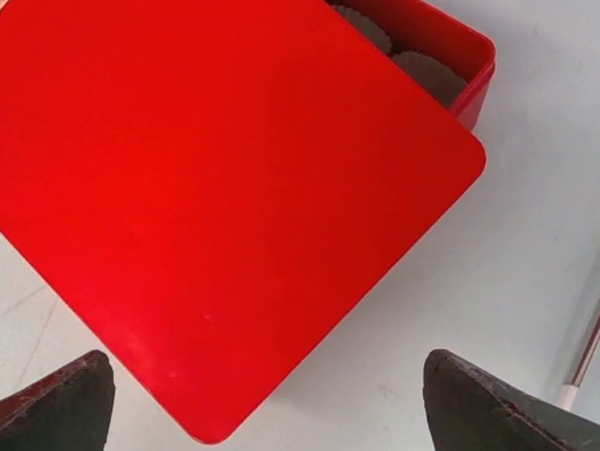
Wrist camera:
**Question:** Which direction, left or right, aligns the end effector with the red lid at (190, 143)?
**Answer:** I'm going with left.

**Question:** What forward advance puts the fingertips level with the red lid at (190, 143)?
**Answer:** Looks like 160 mm.

